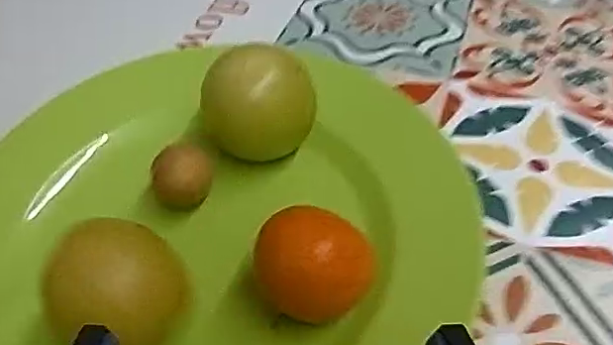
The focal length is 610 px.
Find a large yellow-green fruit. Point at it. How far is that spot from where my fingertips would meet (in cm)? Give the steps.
Where the fingertips would meet: pixel (277, 340), depth ≈ 12.9 cm
Large yellow-green fruit: pixel (112, 274), depth ≈ 18.5 cm
Forward = object depth - fingertip depth = 18.5 - 12.9 = 5.6 cm
Right of the fingertips ≈ -5.1 cm
Down from the fingertips ≈ -0.5 cm
Total distance = sqrt(forward^2 + right^2 + down^2) = sqrt(5.6^2 + (-5.1)^2 + (-0.5)^2) = 7.6 cm
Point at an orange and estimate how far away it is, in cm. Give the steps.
Pixel: (315, 265)
Edges: (267, 220), (352, 305)
Apparent size = sqrt((352 - 267)^2 + (305 - 220)^2) = 120 px
True size ≈ 3.9 cm
Depth = focal length * true size / apparent size = 610 * 3.9 / 120 = 19.8 cm
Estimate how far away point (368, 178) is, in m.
0.25
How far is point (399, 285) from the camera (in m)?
0.21
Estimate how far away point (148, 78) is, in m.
0.29
